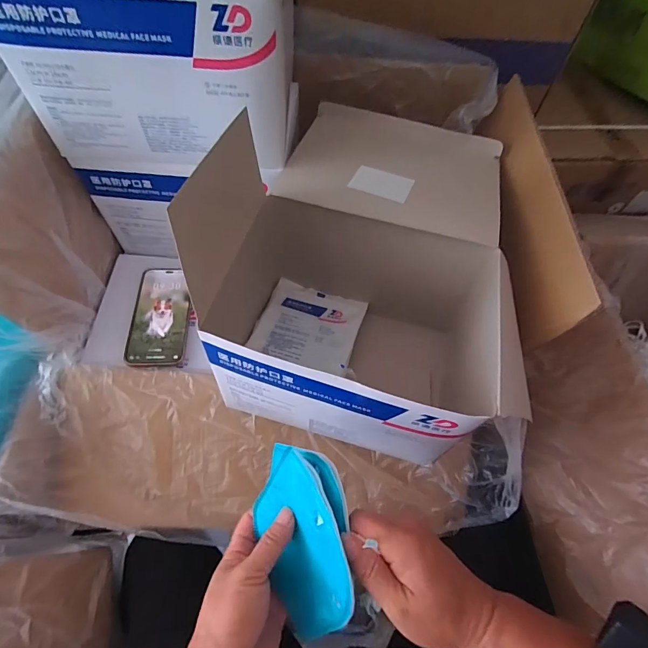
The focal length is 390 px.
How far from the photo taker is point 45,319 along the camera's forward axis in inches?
17.75

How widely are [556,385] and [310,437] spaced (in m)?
0.384

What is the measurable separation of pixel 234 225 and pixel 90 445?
34.8 cm

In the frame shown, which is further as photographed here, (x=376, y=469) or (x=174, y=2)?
(x=376, y=469)

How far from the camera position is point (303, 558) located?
0.987 ft

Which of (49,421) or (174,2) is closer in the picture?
(174,2)

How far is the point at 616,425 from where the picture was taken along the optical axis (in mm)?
526

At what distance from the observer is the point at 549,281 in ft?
1.378

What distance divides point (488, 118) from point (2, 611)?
839mm

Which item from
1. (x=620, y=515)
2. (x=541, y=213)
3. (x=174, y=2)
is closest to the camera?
(x=174, y=2)

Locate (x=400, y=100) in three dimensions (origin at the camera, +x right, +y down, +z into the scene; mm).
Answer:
(113, -329, 570)

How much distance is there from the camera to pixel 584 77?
0.908 metres

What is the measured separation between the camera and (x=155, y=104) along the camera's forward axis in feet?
1.303

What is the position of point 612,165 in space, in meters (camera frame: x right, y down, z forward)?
(0.566, -0.310, 0.759)

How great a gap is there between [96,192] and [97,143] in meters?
0.082

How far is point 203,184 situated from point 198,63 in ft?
0.460

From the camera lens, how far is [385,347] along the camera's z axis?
1.765ft

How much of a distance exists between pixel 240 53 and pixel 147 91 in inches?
4.16

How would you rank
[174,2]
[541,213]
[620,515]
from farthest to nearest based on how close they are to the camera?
[620,515], [541,213], [174,2]

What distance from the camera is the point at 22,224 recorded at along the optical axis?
0.413 meters

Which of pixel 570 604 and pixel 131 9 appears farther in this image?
pixel 570 604

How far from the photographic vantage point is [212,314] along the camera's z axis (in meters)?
0.359

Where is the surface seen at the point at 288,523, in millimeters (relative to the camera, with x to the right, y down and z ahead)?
(-28, 158, 306)
